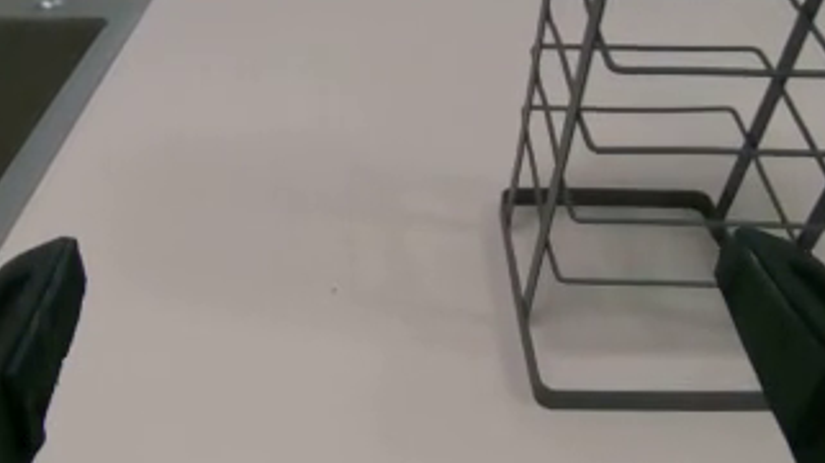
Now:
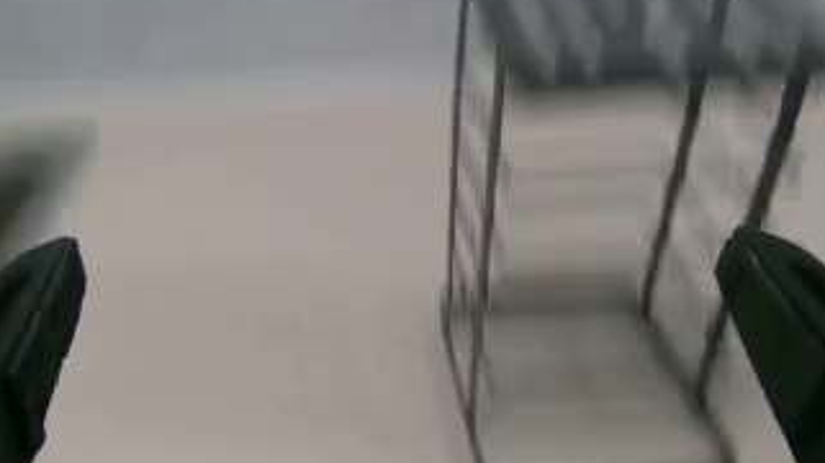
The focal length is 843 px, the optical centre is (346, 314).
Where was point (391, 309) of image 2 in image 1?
[452, 195]
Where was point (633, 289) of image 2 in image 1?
[712, 199]
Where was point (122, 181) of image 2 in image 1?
[177, 40]
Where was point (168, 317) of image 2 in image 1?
[218, 184]
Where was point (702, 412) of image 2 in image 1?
hidden
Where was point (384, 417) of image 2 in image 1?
[436, 305]
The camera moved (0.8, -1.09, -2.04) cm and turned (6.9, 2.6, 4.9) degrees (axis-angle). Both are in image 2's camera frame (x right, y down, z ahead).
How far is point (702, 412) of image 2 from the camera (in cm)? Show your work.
Match in image 1: hidden, so can't triangulate
Estimated depth: about 42.8 cm
